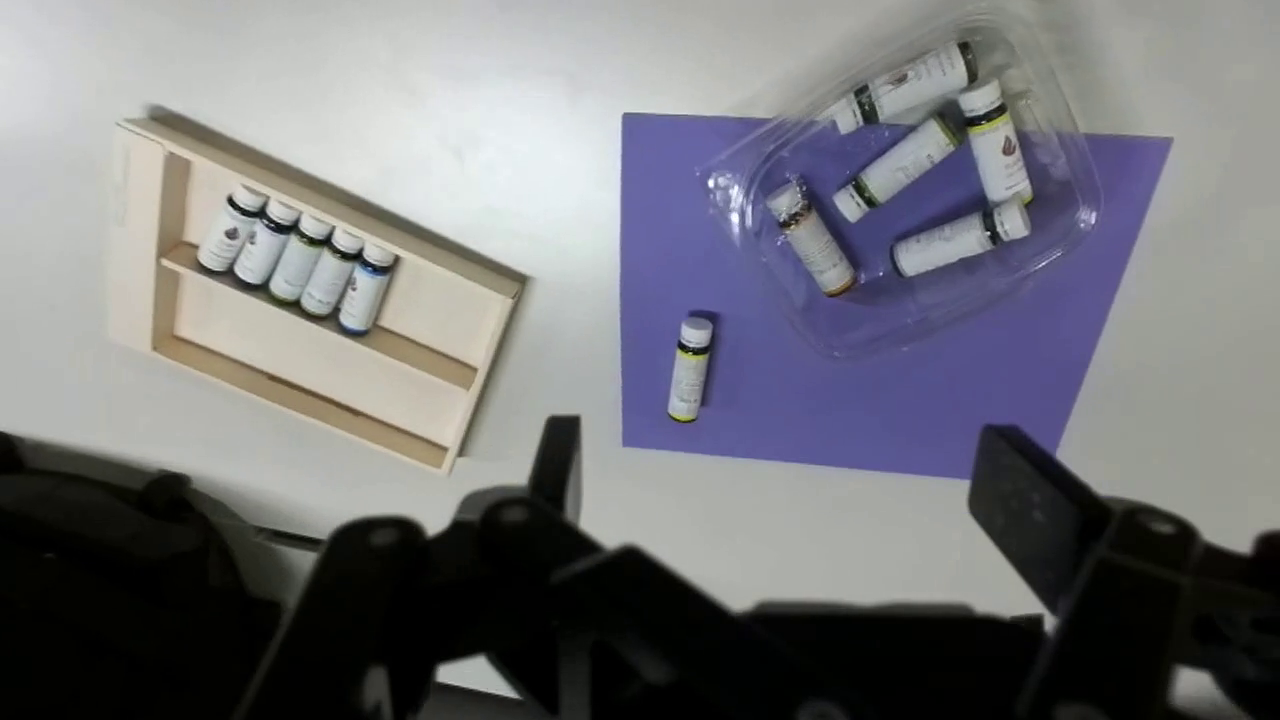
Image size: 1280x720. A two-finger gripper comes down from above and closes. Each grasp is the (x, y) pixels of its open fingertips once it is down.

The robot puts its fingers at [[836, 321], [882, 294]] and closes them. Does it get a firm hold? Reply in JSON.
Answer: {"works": false, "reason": "misses"}

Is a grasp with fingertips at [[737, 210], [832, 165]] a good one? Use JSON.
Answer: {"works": true}

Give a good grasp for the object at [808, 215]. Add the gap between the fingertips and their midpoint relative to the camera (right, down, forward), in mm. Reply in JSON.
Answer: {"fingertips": [[769, 236], [853, 236]], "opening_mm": 54, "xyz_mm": [110, -84, 483]}

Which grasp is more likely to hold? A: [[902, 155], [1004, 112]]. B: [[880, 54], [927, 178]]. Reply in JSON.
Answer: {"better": "B", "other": "finger_hits_object"}

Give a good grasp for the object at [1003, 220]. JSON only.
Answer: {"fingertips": [[914, 188], [926, 32]]}

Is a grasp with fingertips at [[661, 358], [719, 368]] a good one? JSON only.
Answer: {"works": true}

